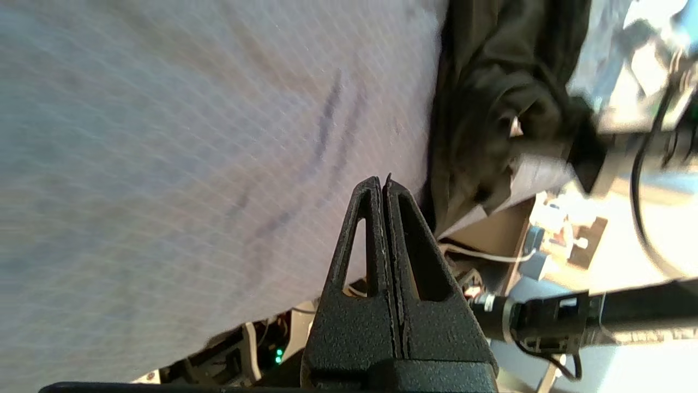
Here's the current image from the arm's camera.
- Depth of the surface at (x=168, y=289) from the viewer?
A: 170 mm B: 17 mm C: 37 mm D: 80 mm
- A: 170 mm
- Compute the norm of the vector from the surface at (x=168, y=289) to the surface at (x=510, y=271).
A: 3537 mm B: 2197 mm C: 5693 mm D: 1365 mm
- D: 1365 mm
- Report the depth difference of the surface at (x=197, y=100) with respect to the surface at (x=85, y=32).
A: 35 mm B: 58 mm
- A: 35 mm
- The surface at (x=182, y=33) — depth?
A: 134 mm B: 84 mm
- A: 134 mm
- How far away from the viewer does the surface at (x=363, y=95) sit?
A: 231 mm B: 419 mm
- A: 231 mm
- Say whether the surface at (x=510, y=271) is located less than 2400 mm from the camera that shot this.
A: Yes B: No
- A: Yes
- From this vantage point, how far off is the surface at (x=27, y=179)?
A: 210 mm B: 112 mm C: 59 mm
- B: 112 mm
